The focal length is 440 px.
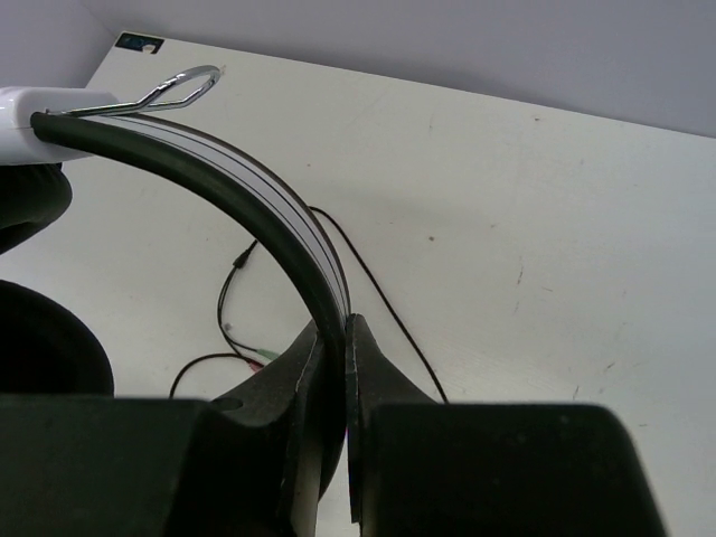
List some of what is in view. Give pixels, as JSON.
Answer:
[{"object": "band", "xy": [333, 337]}]

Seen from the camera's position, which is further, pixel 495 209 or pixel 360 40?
pixel 360 40

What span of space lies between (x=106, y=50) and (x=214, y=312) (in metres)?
0.637

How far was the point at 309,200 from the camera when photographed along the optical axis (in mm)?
598

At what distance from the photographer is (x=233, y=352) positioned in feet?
1.806

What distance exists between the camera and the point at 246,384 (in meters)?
0.086

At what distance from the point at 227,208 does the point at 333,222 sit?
470 mm

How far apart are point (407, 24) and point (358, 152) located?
16.9 centimetres

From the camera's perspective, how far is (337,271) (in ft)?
0.465

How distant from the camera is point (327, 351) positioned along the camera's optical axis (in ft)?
0.387

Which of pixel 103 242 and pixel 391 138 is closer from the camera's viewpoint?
pixel 391 138

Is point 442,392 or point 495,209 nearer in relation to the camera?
point 442,392

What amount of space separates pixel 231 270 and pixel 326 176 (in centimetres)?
18.2

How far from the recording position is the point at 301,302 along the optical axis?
55.1 centimetres

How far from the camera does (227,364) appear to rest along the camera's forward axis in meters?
0.548

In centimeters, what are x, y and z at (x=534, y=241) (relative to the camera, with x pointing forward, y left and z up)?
(50.3, -20.3, 3.9)

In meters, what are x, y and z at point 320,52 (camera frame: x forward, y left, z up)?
(0.665, 0.058, 0.341)

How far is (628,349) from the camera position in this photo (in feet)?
1.453
